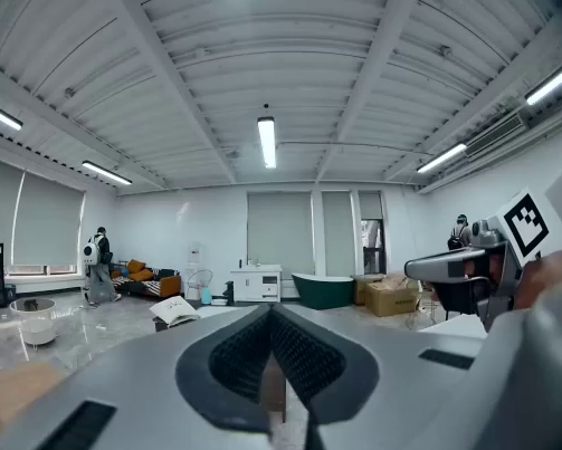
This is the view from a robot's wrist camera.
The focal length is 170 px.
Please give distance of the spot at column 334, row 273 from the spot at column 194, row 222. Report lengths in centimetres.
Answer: Looks like 349 centimetres.
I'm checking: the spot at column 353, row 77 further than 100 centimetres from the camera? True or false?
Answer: true
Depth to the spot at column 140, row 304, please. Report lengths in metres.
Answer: 2.52 metres or so.
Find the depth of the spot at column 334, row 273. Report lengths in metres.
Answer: 3.76 metres or so.
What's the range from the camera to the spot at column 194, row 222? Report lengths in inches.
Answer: 146 inches from the camera.
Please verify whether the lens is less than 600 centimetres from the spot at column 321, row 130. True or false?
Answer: true
